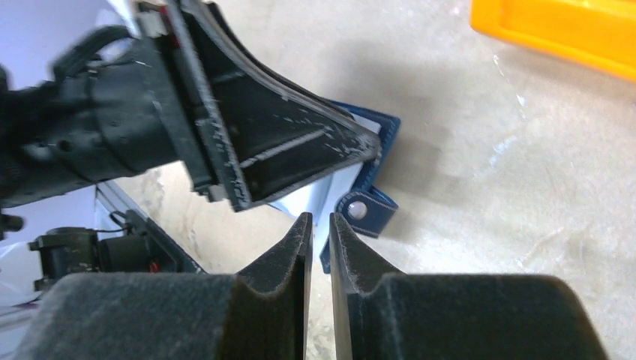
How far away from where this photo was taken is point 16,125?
0.495 feet

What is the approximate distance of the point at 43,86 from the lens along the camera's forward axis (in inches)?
6.09

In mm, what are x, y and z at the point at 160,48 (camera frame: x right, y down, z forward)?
(-69, -58, 136)

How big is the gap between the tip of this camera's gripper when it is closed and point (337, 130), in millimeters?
49

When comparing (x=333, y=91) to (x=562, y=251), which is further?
(x=333, y=91)

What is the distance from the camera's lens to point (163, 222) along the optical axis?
1.614ft

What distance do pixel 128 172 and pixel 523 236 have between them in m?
0.22

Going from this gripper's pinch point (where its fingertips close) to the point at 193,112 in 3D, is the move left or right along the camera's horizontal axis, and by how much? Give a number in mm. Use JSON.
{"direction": "left", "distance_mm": 58}

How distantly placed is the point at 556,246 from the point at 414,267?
85 mm

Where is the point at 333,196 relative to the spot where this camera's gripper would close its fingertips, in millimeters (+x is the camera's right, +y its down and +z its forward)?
(9, -6, 105)

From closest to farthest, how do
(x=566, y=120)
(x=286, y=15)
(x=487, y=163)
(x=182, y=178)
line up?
(x=566, y=120) → (x=487, y=163) → (x=286, y=15) → (x=182, y=178)

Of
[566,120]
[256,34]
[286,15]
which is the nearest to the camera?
[566,120]

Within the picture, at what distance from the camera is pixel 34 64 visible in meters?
0.55

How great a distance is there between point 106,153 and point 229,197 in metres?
0.07

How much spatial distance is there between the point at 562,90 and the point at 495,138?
38 millimetres

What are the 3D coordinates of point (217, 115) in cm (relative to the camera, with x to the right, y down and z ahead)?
(-4.6, -3.0, 13.9)

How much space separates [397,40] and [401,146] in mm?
73

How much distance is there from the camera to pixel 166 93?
14.1 cm

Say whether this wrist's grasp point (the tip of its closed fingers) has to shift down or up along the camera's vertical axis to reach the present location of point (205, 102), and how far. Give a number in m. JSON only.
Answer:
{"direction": "up", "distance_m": 0.050}

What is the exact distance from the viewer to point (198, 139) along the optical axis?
153 millimetres

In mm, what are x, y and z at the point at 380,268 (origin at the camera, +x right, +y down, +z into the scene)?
(14, 21, 83)

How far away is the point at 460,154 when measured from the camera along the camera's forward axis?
19.8 cm

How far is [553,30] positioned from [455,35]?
67mm

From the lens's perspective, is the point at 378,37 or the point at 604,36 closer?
the point at 604,36

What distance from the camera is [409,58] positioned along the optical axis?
216mm

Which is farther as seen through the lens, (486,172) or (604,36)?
(486,172)

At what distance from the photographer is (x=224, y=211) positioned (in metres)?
0.38
